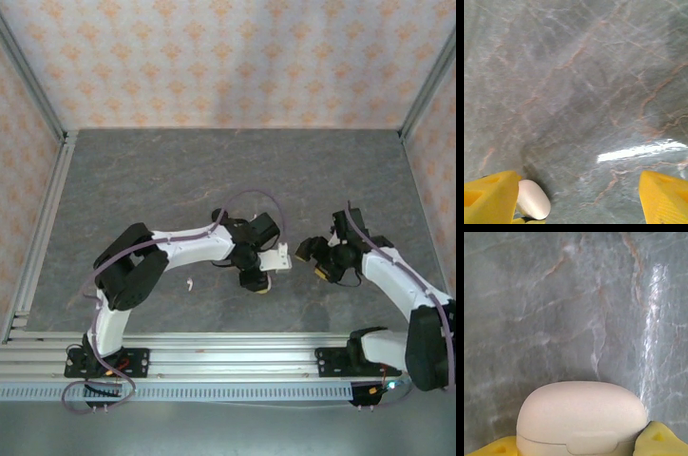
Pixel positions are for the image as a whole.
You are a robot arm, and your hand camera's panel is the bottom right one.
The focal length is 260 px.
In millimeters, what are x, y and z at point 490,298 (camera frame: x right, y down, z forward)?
(-31, -17, 94)

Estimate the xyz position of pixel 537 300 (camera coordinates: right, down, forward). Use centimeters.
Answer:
(-1.4, -1.6, 9.7)

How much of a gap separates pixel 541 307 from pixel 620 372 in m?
0.040

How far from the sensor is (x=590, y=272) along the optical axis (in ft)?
0.325

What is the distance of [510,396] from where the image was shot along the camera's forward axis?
98mm

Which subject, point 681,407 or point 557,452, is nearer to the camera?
point 557,452

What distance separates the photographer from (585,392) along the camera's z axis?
0.082 metres

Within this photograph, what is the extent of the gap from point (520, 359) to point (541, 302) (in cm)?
2.3

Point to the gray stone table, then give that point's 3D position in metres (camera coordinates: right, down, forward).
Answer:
(494, 290), at (-0.030, -0.020, 0.094)

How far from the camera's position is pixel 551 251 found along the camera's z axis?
3.79 inches

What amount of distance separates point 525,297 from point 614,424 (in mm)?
55

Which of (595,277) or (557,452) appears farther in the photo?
(595,277)

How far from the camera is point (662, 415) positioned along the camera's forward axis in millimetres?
108

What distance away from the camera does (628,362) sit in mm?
104

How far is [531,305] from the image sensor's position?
0.317 feet

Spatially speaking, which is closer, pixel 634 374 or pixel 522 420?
pixel 522 420

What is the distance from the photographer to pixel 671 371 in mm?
107

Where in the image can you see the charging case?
(579,411)
